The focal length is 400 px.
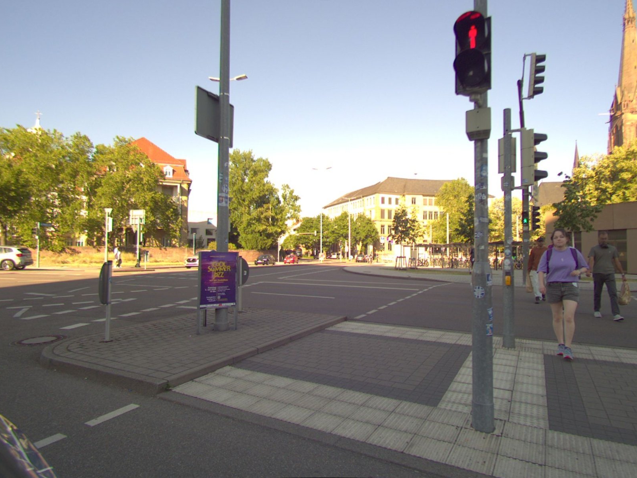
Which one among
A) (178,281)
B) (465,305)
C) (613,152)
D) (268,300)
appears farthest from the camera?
(613,152)

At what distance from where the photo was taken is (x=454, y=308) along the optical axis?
9.61 m

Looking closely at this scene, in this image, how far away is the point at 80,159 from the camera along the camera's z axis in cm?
5685

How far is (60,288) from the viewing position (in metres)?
15.0

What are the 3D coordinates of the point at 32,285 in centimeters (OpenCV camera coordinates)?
(-1133, 178, 1601)

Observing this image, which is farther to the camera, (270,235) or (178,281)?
(270,235)

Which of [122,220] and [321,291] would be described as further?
[122,220]

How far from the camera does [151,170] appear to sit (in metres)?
62.3

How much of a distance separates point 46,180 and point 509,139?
2608 inches

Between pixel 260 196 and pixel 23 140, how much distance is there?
38.0 meters

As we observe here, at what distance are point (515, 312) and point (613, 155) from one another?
71.2 metres

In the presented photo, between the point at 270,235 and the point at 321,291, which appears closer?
the point at 321,291

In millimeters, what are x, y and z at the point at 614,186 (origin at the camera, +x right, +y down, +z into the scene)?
(49607, -8514, 65396)

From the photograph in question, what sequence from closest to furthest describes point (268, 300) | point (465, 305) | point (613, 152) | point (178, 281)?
point (465, 305), point (268, 300), point (178, 281), point (613, 152)

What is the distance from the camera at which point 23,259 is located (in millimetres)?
26525

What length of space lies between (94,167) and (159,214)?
10915mm

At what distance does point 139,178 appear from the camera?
2384 inches

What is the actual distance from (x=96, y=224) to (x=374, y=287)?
53463 mm

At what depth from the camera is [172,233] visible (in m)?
65.5

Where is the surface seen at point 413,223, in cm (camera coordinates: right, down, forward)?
(789, -125, 3279)

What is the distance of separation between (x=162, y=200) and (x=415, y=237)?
44613 millimetres

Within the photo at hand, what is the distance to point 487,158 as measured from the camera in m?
3.15

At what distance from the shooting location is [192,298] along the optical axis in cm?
1166
